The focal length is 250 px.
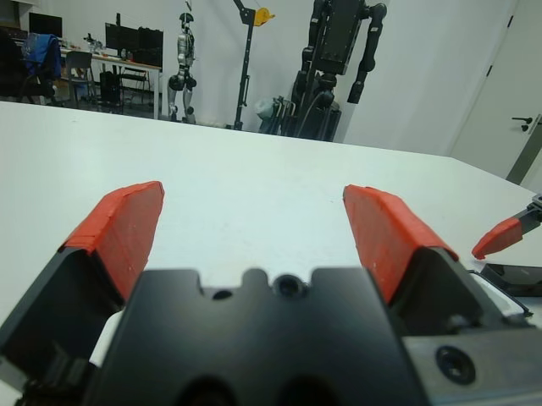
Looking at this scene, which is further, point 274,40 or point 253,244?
point 274,40

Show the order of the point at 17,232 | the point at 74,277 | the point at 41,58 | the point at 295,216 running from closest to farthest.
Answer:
the point at 74,277, the point at 17,232, the point at 295,216, the point at 41,58

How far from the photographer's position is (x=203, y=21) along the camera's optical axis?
92.46 inches

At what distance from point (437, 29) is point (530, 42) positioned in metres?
0.65

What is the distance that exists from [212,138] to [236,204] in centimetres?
29.7

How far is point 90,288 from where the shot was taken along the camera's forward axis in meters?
0.08

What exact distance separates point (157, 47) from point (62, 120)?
269.9cm

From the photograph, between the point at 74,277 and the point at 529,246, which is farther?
the point at 529,246

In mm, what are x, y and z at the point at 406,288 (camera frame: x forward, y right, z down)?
(81, 48, 24)

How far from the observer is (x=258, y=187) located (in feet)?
1.14

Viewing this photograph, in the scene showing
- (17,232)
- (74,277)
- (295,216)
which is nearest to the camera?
(74,277)

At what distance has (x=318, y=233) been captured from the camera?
0.27 meters

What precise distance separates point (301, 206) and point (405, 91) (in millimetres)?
2435

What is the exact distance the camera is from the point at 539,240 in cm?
35.9

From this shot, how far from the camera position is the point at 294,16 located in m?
2.33

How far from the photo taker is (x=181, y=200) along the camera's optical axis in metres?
0.28

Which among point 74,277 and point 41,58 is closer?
point 74,277

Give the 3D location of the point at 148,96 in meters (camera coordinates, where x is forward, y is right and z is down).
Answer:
(3.090, -1.304, -1.417)

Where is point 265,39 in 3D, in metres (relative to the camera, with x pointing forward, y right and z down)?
(2.397, 0.089, -1.643)

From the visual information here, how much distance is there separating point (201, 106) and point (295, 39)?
1117mm

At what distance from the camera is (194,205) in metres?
0.27

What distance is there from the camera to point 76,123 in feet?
1.55

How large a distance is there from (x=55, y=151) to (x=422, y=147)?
2.78 meters
